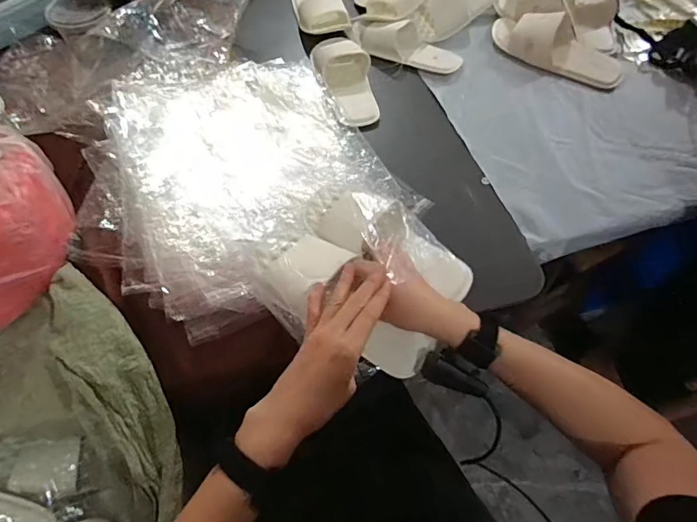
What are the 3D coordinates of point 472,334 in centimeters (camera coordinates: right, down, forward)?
(12.8, 7.5, 45.0)

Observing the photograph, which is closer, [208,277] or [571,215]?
[208,277]

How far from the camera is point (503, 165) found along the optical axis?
731 millimetres

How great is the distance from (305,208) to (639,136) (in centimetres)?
60.1

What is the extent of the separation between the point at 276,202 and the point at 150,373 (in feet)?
0.938

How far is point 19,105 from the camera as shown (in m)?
0.739

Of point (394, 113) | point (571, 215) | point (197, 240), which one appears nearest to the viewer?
point (197, 240)

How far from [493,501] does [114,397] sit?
2.964 feet

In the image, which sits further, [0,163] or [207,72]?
[207,72]

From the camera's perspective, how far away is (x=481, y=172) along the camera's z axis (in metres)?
0.730

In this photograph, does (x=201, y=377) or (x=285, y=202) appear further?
(x=285, y=202)

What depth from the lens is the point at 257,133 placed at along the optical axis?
0.706 m

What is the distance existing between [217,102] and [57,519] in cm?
62.0

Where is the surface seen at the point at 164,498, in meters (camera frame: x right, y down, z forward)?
(-0.194, 0.251, 0.460)

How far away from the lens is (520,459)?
40.78 inches

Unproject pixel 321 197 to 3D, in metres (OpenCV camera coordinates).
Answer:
(-0.039, -0.091, 0.620)

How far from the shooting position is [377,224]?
517 mm

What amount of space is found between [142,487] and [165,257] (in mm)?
271

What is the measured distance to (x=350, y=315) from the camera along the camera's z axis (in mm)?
424

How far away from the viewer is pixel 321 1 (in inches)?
34.38

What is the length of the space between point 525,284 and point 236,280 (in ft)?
1.381

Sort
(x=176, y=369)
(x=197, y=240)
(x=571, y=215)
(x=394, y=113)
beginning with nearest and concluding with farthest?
(x=176, y=369) < (x=197, y=240) < (x=571, y=215) < (x=394, y=113)

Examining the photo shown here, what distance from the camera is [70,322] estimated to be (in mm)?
536
